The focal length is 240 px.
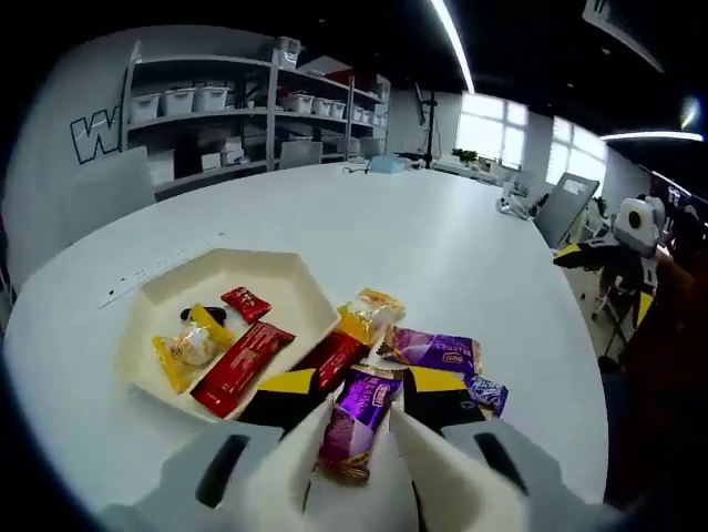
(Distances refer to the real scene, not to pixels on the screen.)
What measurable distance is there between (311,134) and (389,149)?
243.1 centimetres

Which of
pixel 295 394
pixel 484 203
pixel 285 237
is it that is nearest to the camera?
pixel 295 394

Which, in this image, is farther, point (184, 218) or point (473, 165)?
point (473, 165)

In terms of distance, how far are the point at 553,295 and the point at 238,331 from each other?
413mm

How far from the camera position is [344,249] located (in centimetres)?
34.0

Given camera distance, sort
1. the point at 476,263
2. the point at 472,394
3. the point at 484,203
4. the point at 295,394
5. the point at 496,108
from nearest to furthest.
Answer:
the point at 295,394
the point at 472,394
the point at 476,263
the point at 484,203
the point at 496,108

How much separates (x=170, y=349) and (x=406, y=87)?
5.960m

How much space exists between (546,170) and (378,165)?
501.4 cm

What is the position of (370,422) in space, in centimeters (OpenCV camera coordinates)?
(0.9, 9.1, 11.4)

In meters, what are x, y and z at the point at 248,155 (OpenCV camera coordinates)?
(-1.291, -1.343, 2.429)

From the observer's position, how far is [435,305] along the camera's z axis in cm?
24.0

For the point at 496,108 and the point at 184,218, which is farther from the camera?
the point at 496,108

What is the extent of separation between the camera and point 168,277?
19.9 centimetres

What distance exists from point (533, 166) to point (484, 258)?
546.0 cm

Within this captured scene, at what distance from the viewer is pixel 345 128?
129.61 inches

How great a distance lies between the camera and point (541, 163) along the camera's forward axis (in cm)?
354.5

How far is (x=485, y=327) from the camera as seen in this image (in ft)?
0.684

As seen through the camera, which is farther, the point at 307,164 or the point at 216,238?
the point at 307,164

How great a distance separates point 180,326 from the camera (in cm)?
17.3

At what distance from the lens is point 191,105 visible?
1215 mm

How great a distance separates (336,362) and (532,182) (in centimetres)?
571.4

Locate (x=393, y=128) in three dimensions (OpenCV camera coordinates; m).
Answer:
(0.906, -3.200, 4.710)

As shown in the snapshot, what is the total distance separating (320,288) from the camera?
7.82 inches
